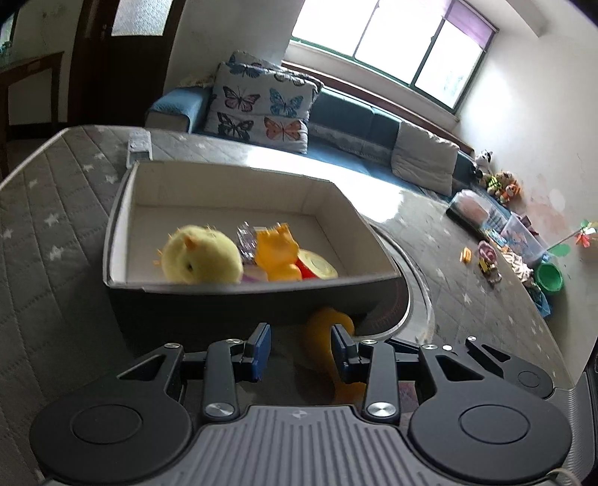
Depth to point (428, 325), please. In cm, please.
35 centimeters
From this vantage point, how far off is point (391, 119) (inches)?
70 inches
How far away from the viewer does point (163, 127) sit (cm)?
100 centimeters
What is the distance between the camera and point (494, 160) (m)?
2.06 meters
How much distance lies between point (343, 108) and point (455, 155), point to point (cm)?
102 centimeters
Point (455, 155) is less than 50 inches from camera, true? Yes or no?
no
